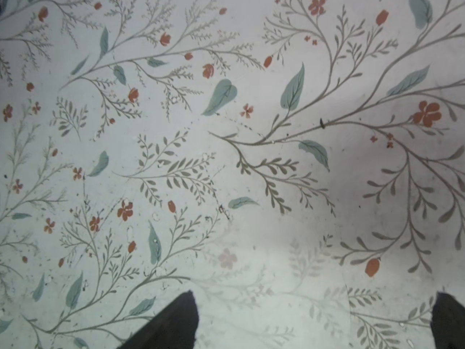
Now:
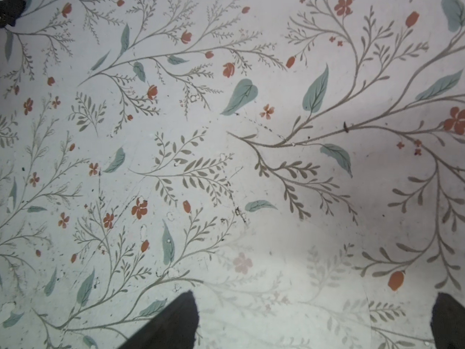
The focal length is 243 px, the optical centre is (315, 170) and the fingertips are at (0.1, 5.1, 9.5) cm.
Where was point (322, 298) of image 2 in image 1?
[304, 287]
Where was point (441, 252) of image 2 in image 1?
[413, 238]
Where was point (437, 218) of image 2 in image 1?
[409, 207]
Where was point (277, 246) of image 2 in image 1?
[260, 240]
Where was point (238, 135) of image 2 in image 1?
[219, 134]
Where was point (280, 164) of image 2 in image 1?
[261, 162]
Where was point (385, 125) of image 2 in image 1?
[359, 120]
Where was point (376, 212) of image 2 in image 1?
[352, 204]
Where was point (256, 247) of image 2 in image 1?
[240, 243]
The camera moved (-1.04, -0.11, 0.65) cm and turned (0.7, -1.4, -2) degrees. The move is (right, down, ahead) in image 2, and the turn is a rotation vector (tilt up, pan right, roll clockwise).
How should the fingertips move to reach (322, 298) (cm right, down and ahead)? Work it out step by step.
In image 1: (304, 287)
Lens distortion: small
With the camera's turn undone = (304, 287) rotated by (-0.7, 1.4, 2) degrees = (306, 290)
Parallax in x = 306 - 322 = -16 px
Pixels from centre = 306 - 315 = -9 px
Depth = (focal length × move right - pixels from centre × move ahead) / parallax = (243 × (-1.04) - (-9) × 0.65) / (-16) = (-252.72 - (-5.85)) / (-16) = -246.87 / (-16) = 15.4 cm
Right of the camera ≈ 0.5 cm
Down from the camera ≈ 7.5 cm
Offset = (right, down, depth) - fingertips = (0.5, 7.5, 15.4) - (0.1, 5.1, 9.5) = (0.4, 2.4, 5.9) cm
Is that point where the fingertips would close? no
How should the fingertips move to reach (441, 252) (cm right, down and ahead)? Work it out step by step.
In image 1: (413, 238)
Lens distortion: small
With the camera's turn undone = (413, 238) rotated by (-0.7, 1.4, 2) degrees = (418, 245)
Parallax in x = 418 - 441 = -23 px
Pixels from centre = 418 - 315 = 103 px
Depth = (focal length × move right - pixels from centre × move ahead) / parallax = (243 × (-1.04) - 103 × 0.65) / (-23) = (-252.72 - 66.95) / (-23) = -319.67 / (-23) = 13.9 cm
Right of the camera ≈ 7.2 cm
Down from the camera ≈ 4.4 cm
Offset = (right, down, depth) - fingertips = (7.2, 4.4, 13.9) - (0.1, 5.1, 9.5) = (7.1, -0.7, 4.4) cm
Is that point where the fingertips would close? no
